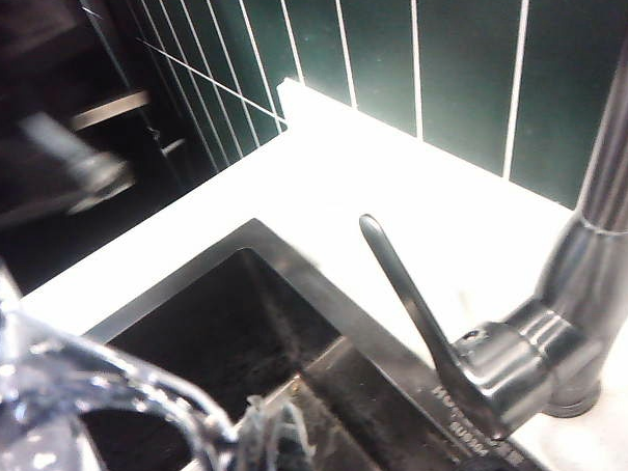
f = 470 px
Which one is closer up, the spot at pixel x=364, y=467 or the spot at pixel x=616, y=406?

The spot at pixel x=616, y=406.

What's the camera's distance to the spot at pixel x=493, y=294?

~0.329 m.

What's the camera's distance to the spot at pixel x=336, y=345?

~0.354 m.

What's the depth to the spot at pixel x=573, y=183?

~0.280 m.

Is the spot at pixel x=303, y=387 more than 0.7 m from where the picture was taken?

No.

